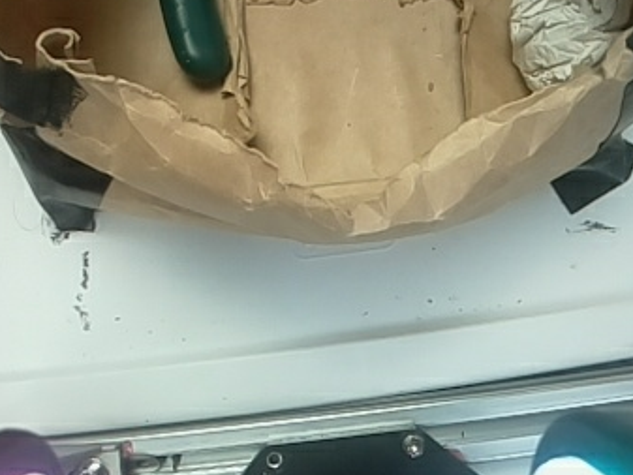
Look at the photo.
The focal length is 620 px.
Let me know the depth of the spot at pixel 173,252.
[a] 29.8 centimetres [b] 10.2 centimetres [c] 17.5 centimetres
a
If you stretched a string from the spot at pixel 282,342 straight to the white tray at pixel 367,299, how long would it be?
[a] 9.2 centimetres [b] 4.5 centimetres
b
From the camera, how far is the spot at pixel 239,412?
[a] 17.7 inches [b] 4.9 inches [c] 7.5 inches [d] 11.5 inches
d
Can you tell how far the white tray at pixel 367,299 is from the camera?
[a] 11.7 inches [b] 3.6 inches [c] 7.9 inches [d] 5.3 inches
a
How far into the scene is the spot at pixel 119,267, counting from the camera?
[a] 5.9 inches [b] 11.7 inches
b
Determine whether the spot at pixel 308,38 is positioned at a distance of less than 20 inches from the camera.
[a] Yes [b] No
a
